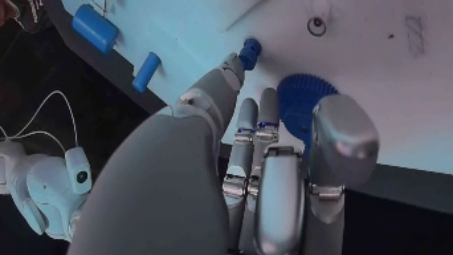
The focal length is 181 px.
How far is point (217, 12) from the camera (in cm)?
10.5
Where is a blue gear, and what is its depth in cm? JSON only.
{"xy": [306, 107], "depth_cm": 11.6}
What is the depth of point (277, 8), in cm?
8.7
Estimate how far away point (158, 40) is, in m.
0.181
